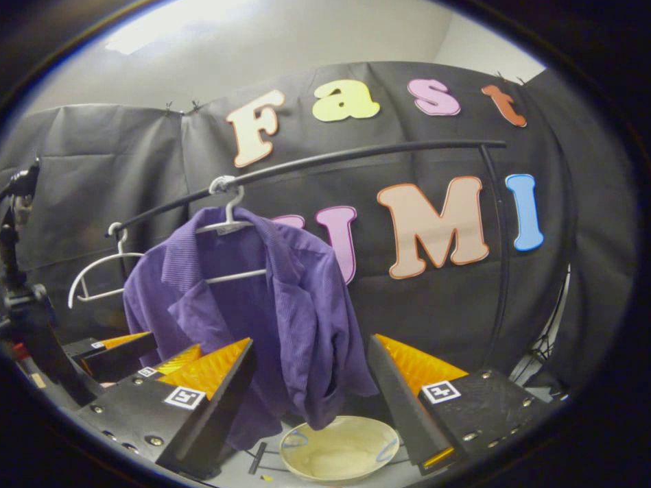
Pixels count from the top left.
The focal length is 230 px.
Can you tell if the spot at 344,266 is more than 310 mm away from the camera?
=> yes
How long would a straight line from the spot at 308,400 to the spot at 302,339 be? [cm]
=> 19.3 cm
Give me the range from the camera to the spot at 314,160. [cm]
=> 32.5 cm
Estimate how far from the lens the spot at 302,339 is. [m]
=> 0.340 m
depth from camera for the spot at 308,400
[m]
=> 0.351 m
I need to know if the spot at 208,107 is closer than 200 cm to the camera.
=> yes
